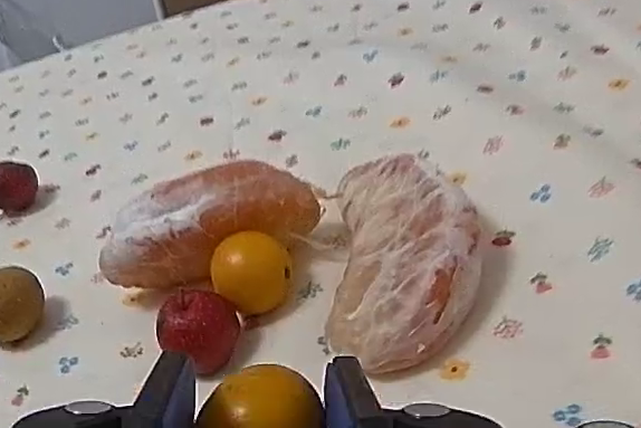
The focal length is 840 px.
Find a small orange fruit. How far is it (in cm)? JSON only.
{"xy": [250, 265], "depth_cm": 24.7}
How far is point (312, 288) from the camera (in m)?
0.258
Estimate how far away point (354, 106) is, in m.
0.351
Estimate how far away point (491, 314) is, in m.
0.225
